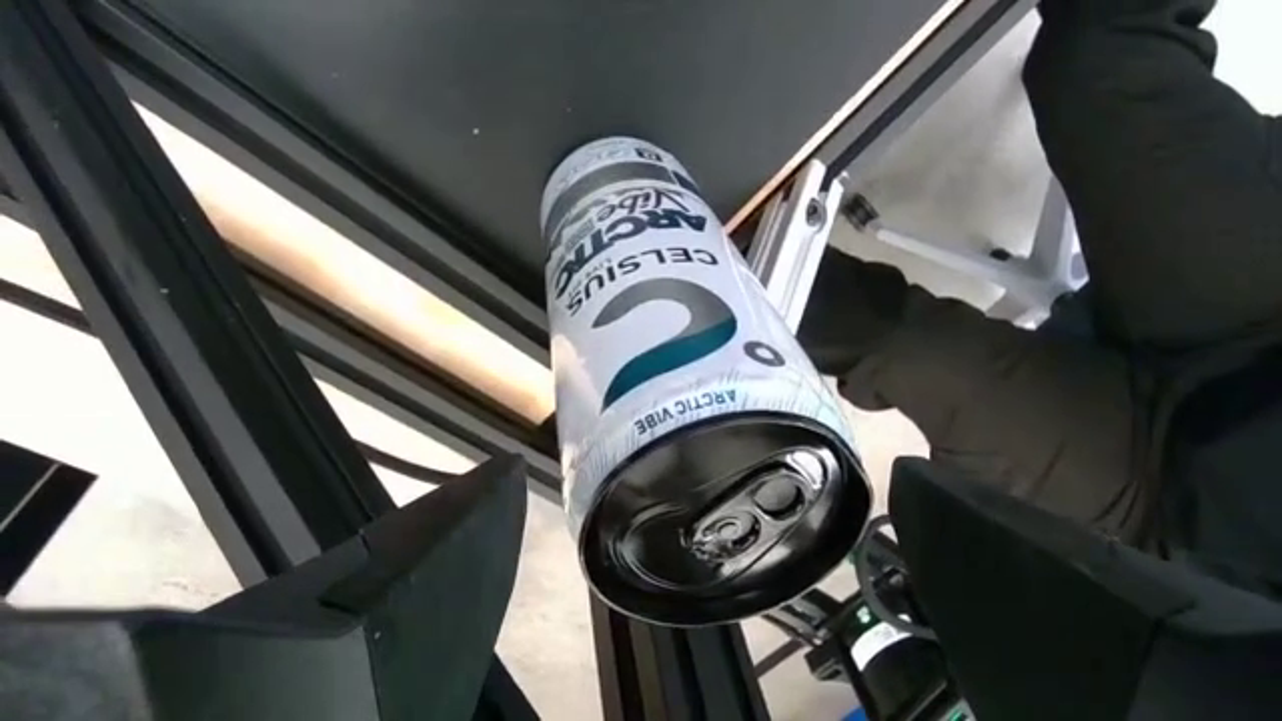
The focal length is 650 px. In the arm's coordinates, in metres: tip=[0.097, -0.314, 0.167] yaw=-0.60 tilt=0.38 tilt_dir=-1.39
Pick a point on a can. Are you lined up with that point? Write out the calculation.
Can: pixel (718, 499)
Spot straight below the gripper: (707, 479)
Error right in the image ≈ 0.001 m
Error up in the image ≈ -0.004 m
Image right, in the arm's axes = (cos(yaw), sin(yaw)) = (cos(-0.60), sin(-0.60)) = (0.825, -0.565)
Image up, in the arm's axes = (-sin(yaw), cos(yaw)) = (0.565, 0.825)
Move = error right × image right + error up × image up = 0.001 × (0.825, -0.565) + (-0.004) × (0.565, 0.825) = (-0.001, -0.004) m
New position = tip + move = (0.097, -0.314) + (-0.001, -0.004) = (0.096, -0.318) m
Distance to move = √((-0.001)² + (-0.004)²) = 0.004 m
Lined up (within 0.02 m)? 0.004 < 0.02, so yes
